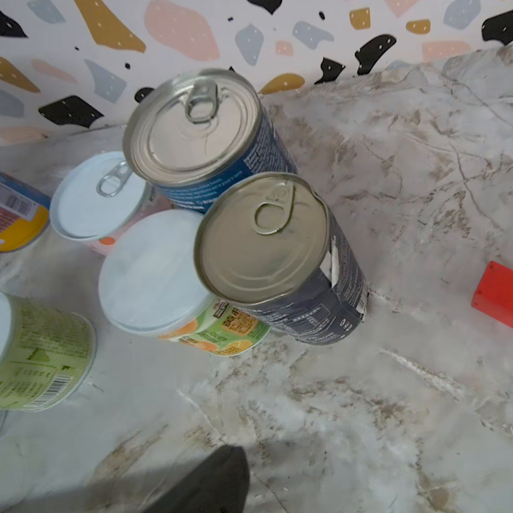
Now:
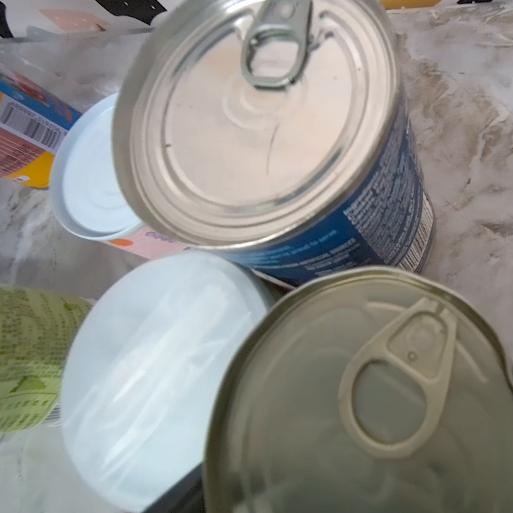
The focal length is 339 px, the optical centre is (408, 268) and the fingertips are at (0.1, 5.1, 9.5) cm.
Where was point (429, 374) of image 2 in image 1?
[284, 202]
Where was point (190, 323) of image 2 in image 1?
[171, 239]
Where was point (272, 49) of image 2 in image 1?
[200, 107]
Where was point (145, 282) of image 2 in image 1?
[139, 233]
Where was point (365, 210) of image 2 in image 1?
[254, 162]
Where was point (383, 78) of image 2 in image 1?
[253, 107]
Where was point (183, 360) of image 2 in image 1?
[171, 254]
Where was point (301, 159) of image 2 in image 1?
[220, 145]
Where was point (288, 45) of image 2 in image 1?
[207, 104]
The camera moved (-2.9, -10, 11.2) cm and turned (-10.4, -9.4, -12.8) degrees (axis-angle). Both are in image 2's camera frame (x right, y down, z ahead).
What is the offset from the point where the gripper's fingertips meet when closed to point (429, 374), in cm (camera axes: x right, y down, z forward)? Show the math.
Same point in image 1: (284, 202)
Lens distortion: small, but non-square pixels can throw off triangulation
Depth by eye ≈ 7.2 cm
Right of the camera ≈ 0.5 cm
Down from the camera ≈ 2.1 cm
From the fingertips = (right, down, depth) − fingertips = (0.5, 2.1, 7.2) − (0.1, 5.1, 9.5) = (0.4, -3.0, -2.3) cm
Is that point where the fingertips would close? no
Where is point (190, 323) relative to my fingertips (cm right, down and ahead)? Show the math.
Same point in image 1: (171, 239)
Lens distortion: small
With the camera's turn undone = (171, 239) rotated by (10.4, 9.4, 12.8) degrees = (255, 137)
Disparity in y = 137 − 323 = -186 px
Pixels from centre = 137 − 268 = -131 px
Depth = (focal length × move down − pixels from centre × move ahead) ÷ disparity = (339 × (-10) − (-131) × 11.2) ÷ (-186) = (-3390 − (-1467.2)) ÷ (-186) = -1922.8 ÷ (-186) = 10.3 cm
Right of the camera = (x − centre x) × depth ÷ focal length = (190 − 408) × 10.3 ÷ 339 = -6.6 cm
Down from the camera = (y − centre y) × depth ÷ focal length = (323 − 268) × 10.3 ÷ 339 = 1.7 cm
From the fingertips = (right, down, depth) − fingertips = (-6.6, 1.7, 10.3) − (0.1, 5.1, 9.5) = (-6.7, -3.4, 0.8) cm
Is that point where the fingertips would close? no
